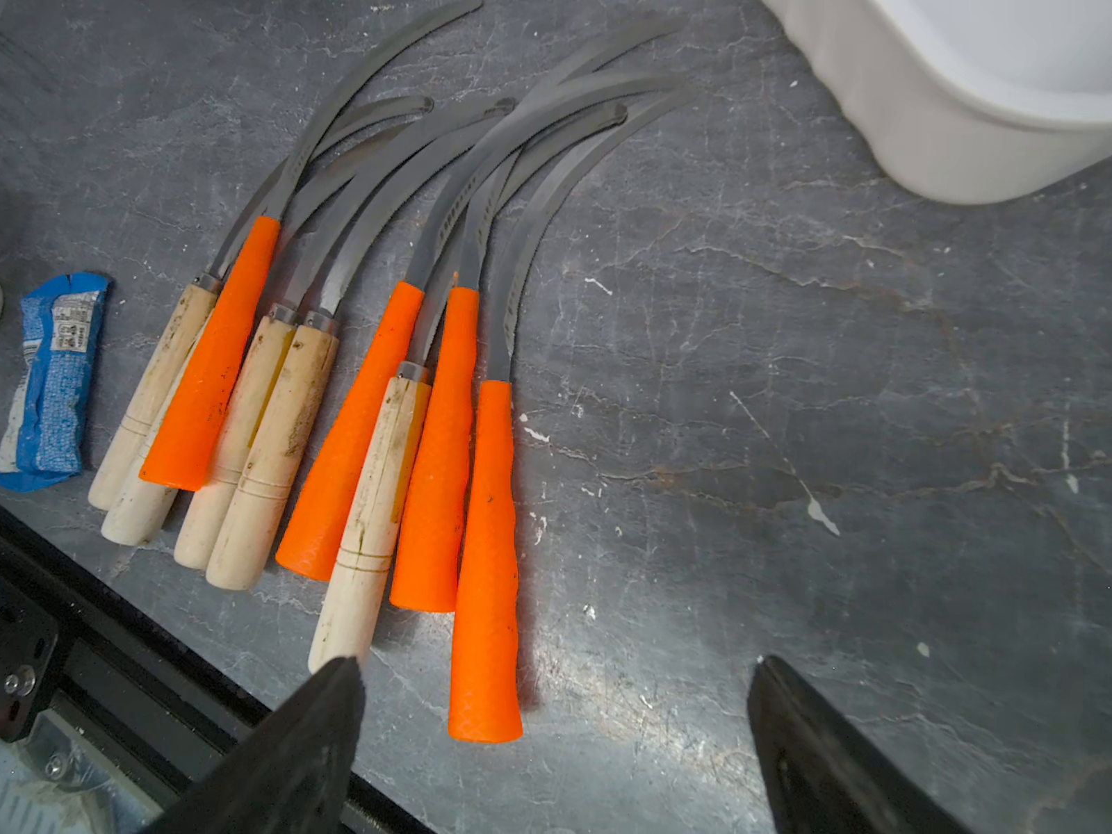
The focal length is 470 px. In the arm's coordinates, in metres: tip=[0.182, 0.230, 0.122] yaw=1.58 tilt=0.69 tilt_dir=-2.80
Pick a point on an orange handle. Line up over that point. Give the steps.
Orange handle: pixel (318, 519)
Where the gripper would land: (632, 591)
Error right in the image: about -0.149 m
Error up in the image: about 0.028 m
Image right, in the arm's axes = (cos(yaw), sin(yaw)) = (cos(1.58), sin(1.58)) = (-0.009, 1.000)
Image up, in the arm's axes = (-sin(yaw), cos(yaw)) = (-1.000, -0.009)
Move = error right * image right + error up * image up = -0.149 * (-0.009, 1.000) + 0.028 * (-1.000, -0.009) = (-0.027, -0.149) m
New position = tip + move = (0.182, 0.230) + (-0.027, -0.149) = (0.155, 0.081) m
Length of the move = sqrt((-0.027)^2 + (-0.149)^2) = 0.151 m
Already lined up (within 0.02 m)? 0.151 >= 0.02, so no
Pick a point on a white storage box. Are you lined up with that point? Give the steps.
White storage box: pixel (990, 94)
Where the gripper would land: (632, 591)
Error right in the image: about 0.109 m
Error up in the image: about 0.137 m
Image right, in the arm's axes = (cos(yaw), sin(yaw)) = (cos(1.58), sin(1.58)) = (-0.009, 1.000)
Image up, in the arm's axes = (-sin(yaw), cos(yaw)) = (-1.000, -0.009)
Move = error right * image right + error up * image up = 0.109 * (-0.009, 1.000) + 0.137 * (-1.000, -0.009) = (-0.138, 0.108) m
New position = tip + move = (0.182, 0.230) + (-0.138, 0.108) = (0.044, 0.338) m
Length of the move = sqrt((-0.138)^2 + 0.108^2) = 0.175 m
Lined up (within 0.02 m)? 0.175 >= 0.02, so no
